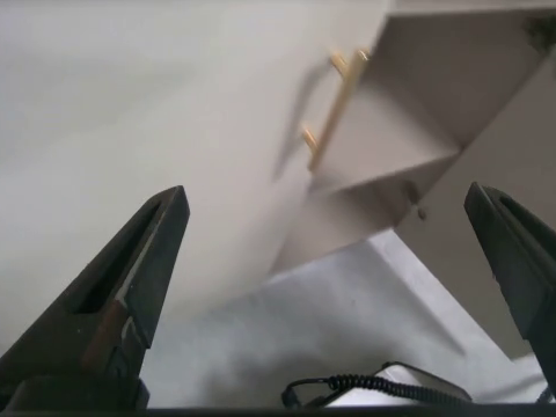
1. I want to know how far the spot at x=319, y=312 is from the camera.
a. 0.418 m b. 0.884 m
b
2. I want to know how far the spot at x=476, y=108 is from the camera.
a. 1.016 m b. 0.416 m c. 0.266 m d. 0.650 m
d
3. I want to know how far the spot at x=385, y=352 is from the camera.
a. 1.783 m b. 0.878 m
b
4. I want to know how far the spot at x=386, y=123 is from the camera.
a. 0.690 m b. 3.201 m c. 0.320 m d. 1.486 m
a
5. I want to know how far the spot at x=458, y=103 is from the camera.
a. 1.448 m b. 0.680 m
b
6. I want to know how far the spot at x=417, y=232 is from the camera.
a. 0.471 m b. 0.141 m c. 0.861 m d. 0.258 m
c
